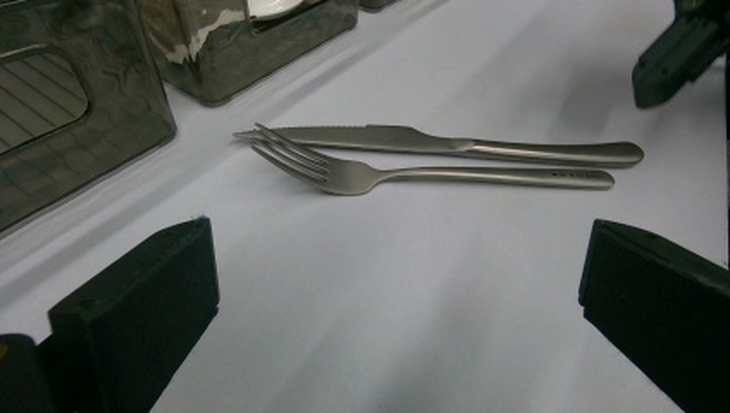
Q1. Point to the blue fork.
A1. I don't see a blue fork.

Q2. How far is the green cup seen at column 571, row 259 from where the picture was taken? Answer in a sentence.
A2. The camera can't see the green cup from here.

